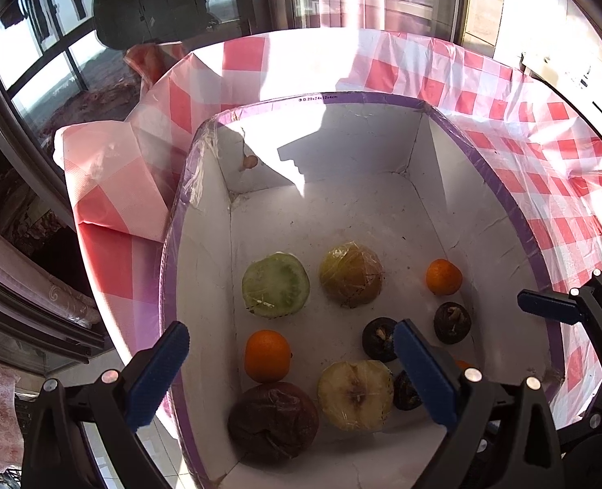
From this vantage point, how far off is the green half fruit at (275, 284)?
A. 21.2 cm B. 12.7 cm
A
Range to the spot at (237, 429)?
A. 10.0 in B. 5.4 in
B
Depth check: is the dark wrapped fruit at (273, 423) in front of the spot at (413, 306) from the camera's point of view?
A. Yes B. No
A
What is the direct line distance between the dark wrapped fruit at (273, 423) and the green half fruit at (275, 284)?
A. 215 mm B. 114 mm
B
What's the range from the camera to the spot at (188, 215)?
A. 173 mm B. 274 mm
A
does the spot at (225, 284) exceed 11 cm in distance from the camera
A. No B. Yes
B
